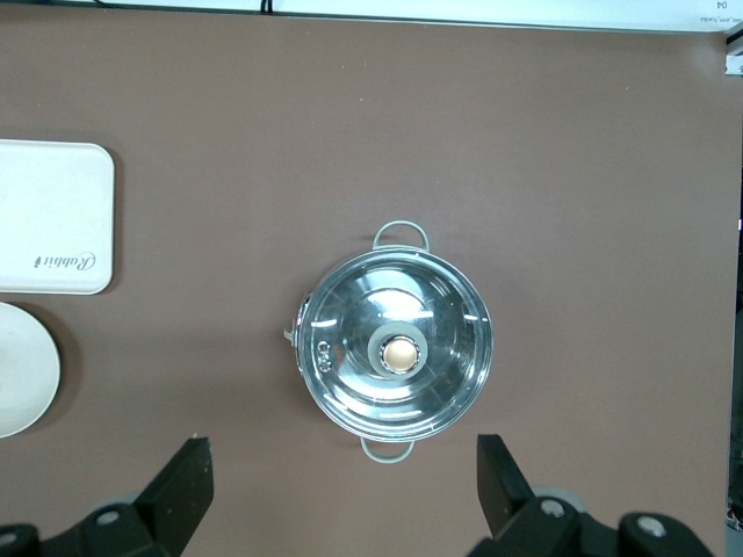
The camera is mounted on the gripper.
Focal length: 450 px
**I'd like to know the width of the pot.
Options: 245 mm | 514 mm**
245 mm

**Which is more close to camera, the plate at pixel (29, 359) or the pot?
Options: the pot | the plate**
the pot

**In the actual world, the plate at pixel (29, 359) is how far from the pot at pixel (390, 337)?
Options: 2189 mm | 540 mm | 268 mm | 1087 mm**
540 mm

